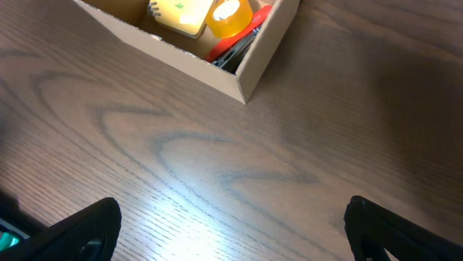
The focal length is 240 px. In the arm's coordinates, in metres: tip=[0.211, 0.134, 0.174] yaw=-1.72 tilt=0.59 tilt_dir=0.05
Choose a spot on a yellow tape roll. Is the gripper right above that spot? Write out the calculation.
Yellow tape roll: at (228, 18)
Going straight down, the gripper lands at: (250, 182)
Error right in the picture ≈ -0.021 m
Error up in the picture ≈ 0.181 m
Picture right, in the arm's axes = (cos(yaw), sin(yaw)) = (cos(-1.72), sin(-1.72)) = (-0.149, -0.989)
Picture up, in the arm's axes = (-sin(yaw), cos(yaw)) = (0.989, -0.149)
Move = error right × picture right + error up × picture up = -0.021 × (-0.149, -0.989) + 0.181 × (0.989, -0.149) = (0.182, -0.006) m
Goal = tip + move = (0.211, 0.134) + (0.182, -0.006) = (0.393, 0.128) m
Distance to move = √(0.182² + (-0.006)²) = 0.182 m
Lined up (within 0.02 m)? 0.182 ≥ 0.02, so no
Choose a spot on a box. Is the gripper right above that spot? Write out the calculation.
Box: at (132, 17)
Going straight down, the gripper lands at: (250, 182)
Error right in the picture ≈ -0.155 m
Error up in the picture ≈ 0.213 m
Picture right, in the arm's axes = (cos(yaw), sin(yaw)) = (cos(-1.72), sin(-1.72)) = (-0.149, -0.989)
Picture up, in the arm's axes = (-sin(yaw), cos(yaw)) = (0.989, -0.149)
Move = error right × picture right + error up × picture up = -0.155 × (-0.149, -0.989) + 0.213 × (0.989, -0.149) = (0.234, 0.122) m
Goal = tip + move = (0.211, 0.134) + (0.234, 0.122) = (0.445, 0.256) m
Distance to move = √(0.234² + 0.122²) = 0.264 m
Lined up (within 0.02 m)? 0.264 ≥ 0.02, so no
